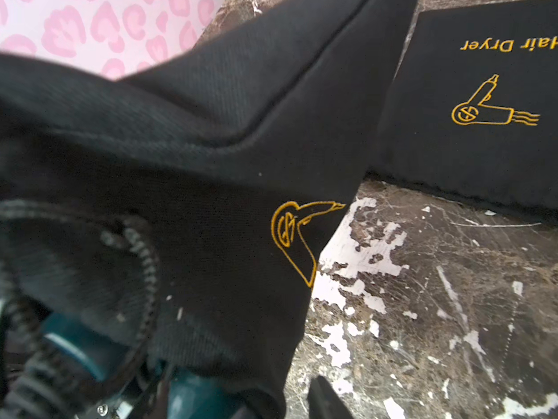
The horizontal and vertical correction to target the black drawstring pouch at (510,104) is 0.286 metres right and 0.049 metres up.
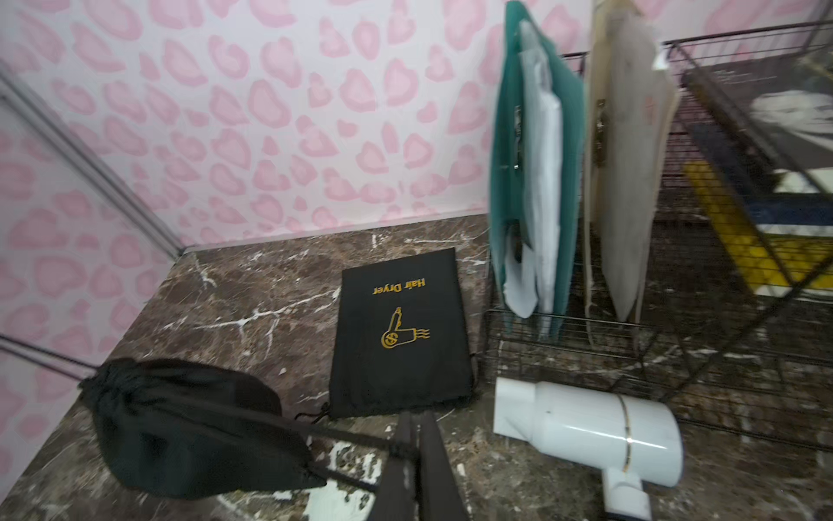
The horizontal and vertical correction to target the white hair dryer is 0.183 metres right and 0.163 metres down.
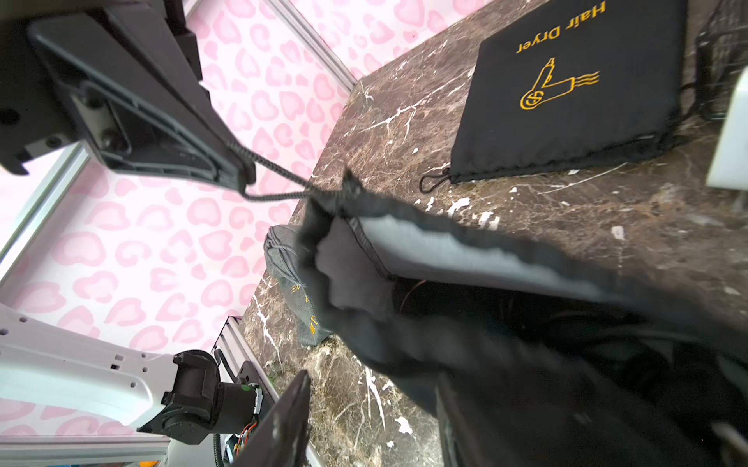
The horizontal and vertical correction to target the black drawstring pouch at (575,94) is 0.208 metres right and 0.088 metres up.
